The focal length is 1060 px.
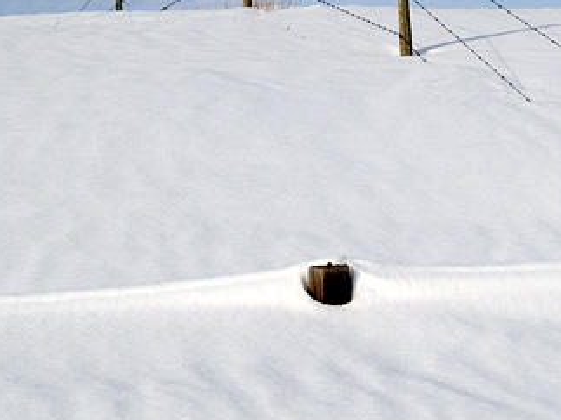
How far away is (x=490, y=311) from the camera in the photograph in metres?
6.19

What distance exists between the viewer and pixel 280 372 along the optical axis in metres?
5.42

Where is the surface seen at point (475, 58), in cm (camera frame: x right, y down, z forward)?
(221, -173, 1194)

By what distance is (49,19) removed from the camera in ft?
50.0

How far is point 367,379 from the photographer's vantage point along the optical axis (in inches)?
209

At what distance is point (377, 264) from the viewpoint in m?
6.50

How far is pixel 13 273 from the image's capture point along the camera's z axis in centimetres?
686

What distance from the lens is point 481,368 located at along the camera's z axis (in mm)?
5429

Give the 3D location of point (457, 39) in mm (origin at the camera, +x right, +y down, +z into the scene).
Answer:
(2193, -2129, 13022)

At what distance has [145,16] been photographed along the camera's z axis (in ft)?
49.8

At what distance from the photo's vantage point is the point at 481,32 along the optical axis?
44.7 feet
